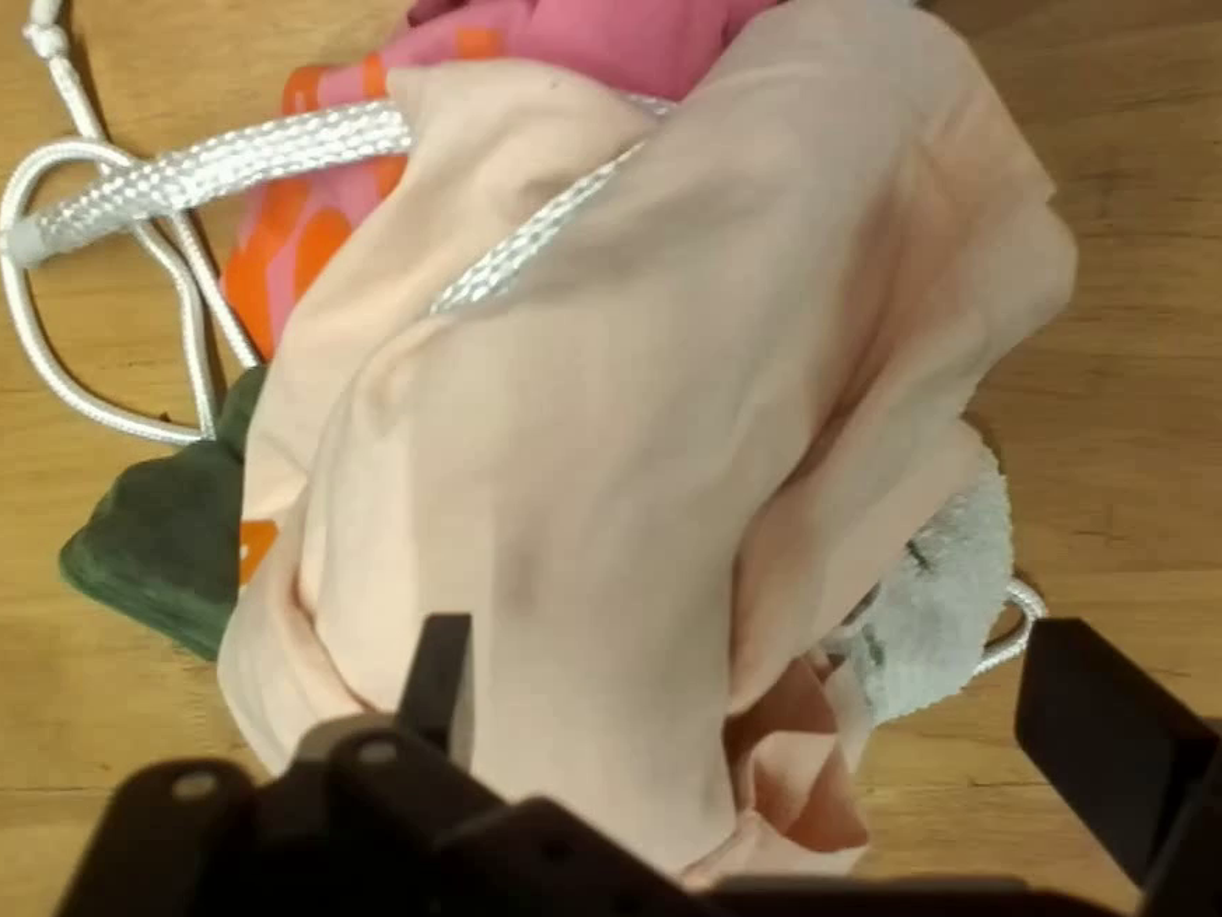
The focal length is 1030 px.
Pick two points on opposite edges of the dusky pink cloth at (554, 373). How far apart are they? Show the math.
Real size ~ 15.5 cm
Opposite edges: (316, 285), (931, 513)
Size in pixels = sqrt((931 - 316)**2 + (513 - 285)**2) = 656 px
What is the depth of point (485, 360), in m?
0.19
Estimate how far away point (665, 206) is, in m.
0.20
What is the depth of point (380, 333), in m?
0.24
